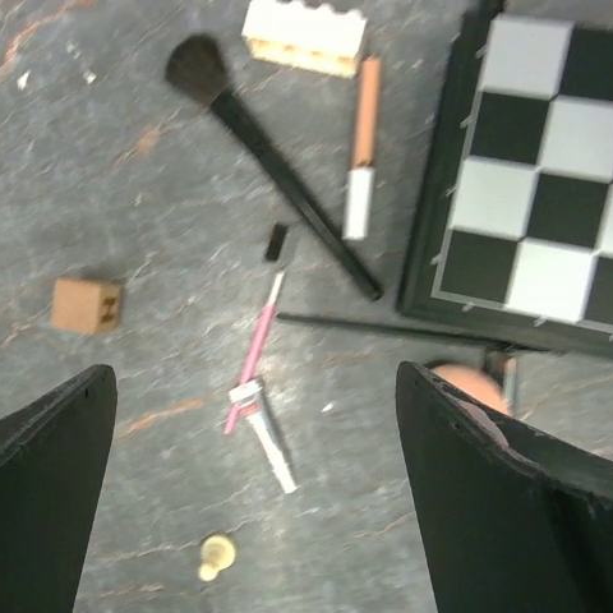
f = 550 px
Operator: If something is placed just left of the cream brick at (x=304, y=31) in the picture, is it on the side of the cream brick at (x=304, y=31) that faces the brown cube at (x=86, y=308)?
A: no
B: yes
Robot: B
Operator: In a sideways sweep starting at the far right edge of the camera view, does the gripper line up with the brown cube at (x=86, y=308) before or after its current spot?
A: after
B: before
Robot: A
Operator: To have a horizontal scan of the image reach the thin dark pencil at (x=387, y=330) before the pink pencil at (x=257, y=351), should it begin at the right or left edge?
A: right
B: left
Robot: A
